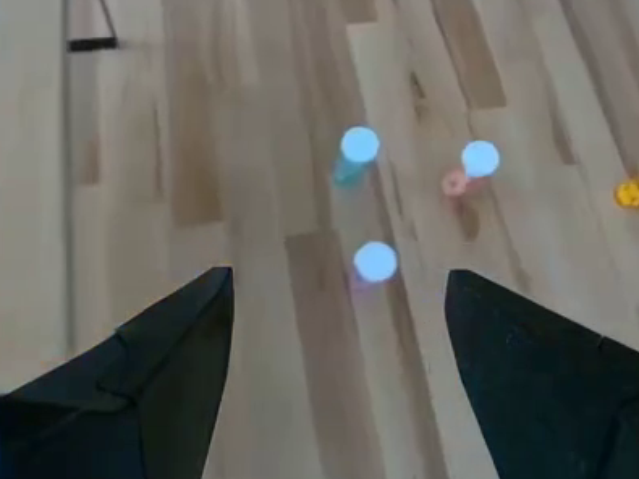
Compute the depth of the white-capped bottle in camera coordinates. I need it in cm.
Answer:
34.6cm
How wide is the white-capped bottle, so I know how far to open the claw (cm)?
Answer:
2.9cm
